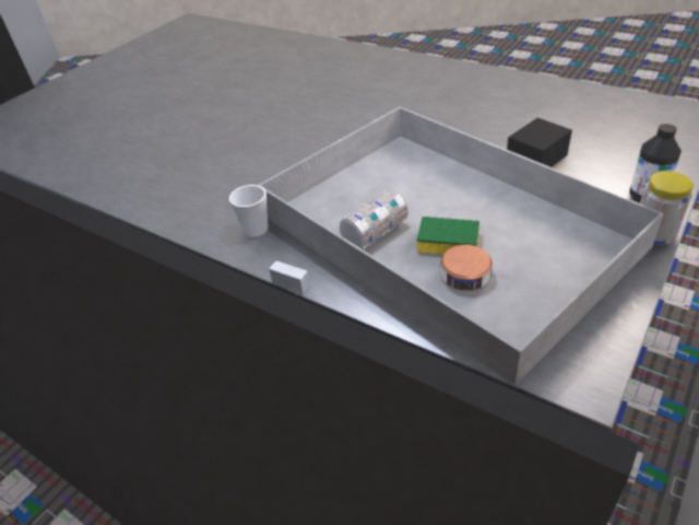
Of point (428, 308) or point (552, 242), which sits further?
point (552, 242)

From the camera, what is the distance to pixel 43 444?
4.708ft

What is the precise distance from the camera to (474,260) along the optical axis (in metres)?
0.985

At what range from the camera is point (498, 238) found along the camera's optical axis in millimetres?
1074

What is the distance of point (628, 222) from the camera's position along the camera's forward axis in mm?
1032

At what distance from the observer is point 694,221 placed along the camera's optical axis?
2.219 m

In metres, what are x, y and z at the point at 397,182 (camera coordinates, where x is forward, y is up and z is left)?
(1.234, 0.168, -0.099)

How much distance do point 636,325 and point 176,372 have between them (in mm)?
694

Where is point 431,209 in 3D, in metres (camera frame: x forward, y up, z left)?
(1.156, 0.104, -0.162)

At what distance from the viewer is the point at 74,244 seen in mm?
506

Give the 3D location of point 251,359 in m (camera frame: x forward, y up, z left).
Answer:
(0.447, -0.073, 0.074)

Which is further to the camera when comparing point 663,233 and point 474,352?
point 663,233

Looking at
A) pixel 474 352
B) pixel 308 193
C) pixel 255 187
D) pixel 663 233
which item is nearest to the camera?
pixel 474 352

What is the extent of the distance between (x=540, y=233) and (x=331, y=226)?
388mm

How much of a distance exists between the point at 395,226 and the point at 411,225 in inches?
1.15

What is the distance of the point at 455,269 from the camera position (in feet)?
3.194

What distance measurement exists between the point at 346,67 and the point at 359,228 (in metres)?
0.811

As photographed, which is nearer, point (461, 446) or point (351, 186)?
point (461, 446)

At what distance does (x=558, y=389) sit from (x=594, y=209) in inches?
15.58

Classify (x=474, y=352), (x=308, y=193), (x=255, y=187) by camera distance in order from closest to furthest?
(x=474, y=352) → (x=255, y=187) → (x=308, y=193)

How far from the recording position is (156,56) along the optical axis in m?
1.859

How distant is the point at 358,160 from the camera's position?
4.286 ft

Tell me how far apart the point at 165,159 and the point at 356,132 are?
18.40 inches
